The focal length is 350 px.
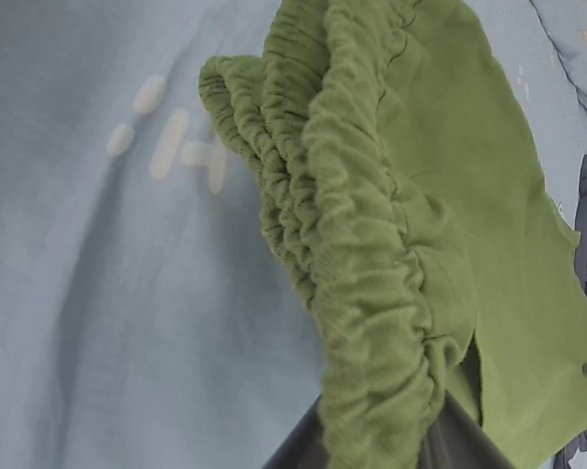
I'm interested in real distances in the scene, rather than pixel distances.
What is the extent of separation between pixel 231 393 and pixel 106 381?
51 mm

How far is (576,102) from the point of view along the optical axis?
56.1 centimetres

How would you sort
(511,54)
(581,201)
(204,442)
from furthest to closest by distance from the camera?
(581,201) → (511,54) → (204,442)

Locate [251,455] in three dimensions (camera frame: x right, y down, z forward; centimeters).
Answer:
(-2.3, 10.1, 15.0)

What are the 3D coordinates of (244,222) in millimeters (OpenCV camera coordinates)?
(-21, -5, 149)

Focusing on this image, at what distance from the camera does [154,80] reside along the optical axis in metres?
0.12

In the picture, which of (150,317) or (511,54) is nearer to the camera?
(150,317)

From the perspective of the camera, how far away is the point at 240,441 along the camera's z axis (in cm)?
14.7

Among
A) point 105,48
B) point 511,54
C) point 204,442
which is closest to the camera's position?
point 105,48

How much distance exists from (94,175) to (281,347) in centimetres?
10.4

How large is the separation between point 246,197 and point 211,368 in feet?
0.23

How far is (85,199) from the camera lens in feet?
0.37

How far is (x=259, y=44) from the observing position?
5.90 inches

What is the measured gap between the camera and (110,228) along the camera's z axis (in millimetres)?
119

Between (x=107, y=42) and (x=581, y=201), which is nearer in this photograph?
(x=107, y=42)

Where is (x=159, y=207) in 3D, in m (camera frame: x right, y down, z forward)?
(-0.050, -0.009, 0.129)

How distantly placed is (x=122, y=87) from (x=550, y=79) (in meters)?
0.62

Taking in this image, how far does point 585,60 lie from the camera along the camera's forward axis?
492 mm

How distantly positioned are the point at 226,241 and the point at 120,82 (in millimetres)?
72

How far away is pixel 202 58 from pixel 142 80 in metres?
0.03

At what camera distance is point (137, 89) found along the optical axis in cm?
12.1

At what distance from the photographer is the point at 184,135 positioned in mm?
133
